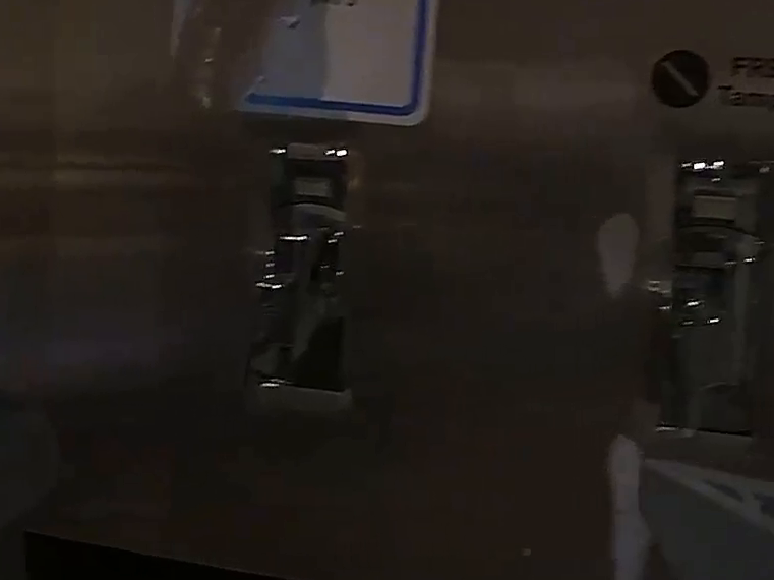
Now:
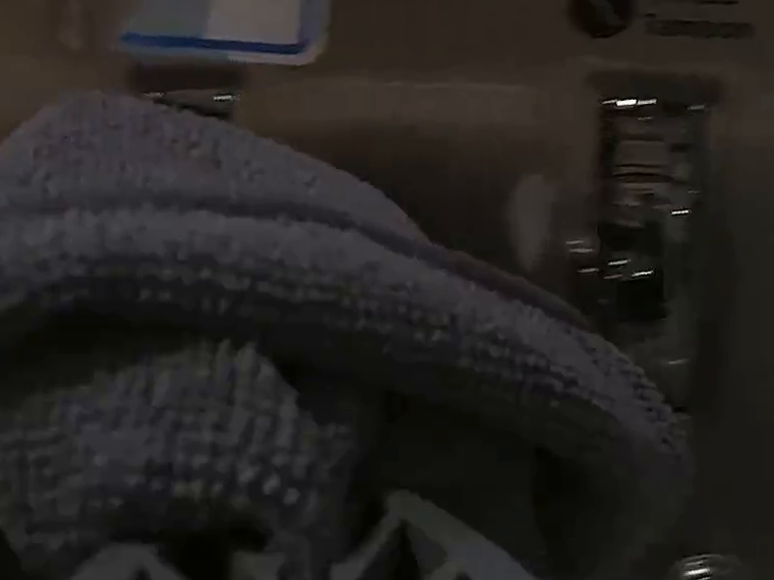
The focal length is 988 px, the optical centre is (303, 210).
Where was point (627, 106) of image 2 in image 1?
[701, 168]
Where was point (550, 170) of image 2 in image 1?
[633, 215]
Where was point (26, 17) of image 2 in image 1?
[161, 76]
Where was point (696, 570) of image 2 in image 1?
hidden
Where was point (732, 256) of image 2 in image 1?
out of view
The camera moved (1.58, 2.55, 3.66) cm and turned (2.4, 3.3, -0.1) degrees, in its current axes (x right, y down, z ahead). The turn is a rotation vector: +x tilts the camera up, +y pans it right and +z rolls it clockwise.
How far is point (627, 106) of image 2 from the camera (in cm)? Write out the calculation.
In image 1: (701, 168)
Lens distortion: small
With the camera's turn undone = (701, 168) rotated by (-2.4, -3.3, 0.1) degrees = (636, 211)
Shift in y = 211 - 106 = 105 px
Pixels from centre = 211 - 210 = 1 px
Depth = (focal length · move down - pixels from centre · move ahead) / shift = (988 · 2.55 - 1 · 3.66) / 105 = (2519.4 - 3.66) / 105 = 2515.74 / 105 = 24.0 cm
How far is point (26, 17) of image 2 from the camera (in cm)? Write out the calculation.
In image 1: (161, 76)
Lens distortion: small
With the camera's turn undone = (161, 76) rotated by (-2.4, -3.3, 0.1) degrees = (103, 117)
Shift in y = 117 - 17 = 100 px
Pixels from centre = 117 - 210 = -93 px
Depth = (focal length · move down - pixels from centre · move ahead) / shift = (988 · 2.55 - (-93) · 3.66) / 100 = (2519.4 - (-340.38)) / 100 = 2859.78 / 100 = 28.6 cm
